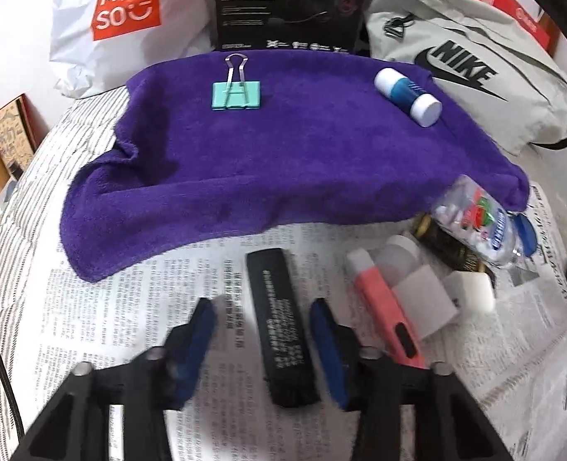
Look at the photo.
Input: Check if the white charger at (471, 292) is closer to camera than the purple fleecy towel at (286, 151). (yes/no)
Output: Yes.
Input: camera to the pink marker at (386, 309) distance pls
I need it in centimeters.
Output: 11.2 centimeters.
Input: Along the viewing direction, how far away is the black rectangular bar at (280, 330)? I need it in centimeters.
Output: 11.1 centimeters.
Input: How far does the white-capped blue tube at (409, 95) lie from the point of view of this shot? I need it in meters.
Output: 0.214 meters.
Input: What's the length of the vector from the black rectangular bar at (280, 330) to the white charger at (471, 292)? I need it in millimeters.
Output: 104 millimeters.
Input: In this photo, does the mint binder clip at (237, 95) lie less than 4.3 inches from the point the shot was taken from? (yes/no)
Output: No.
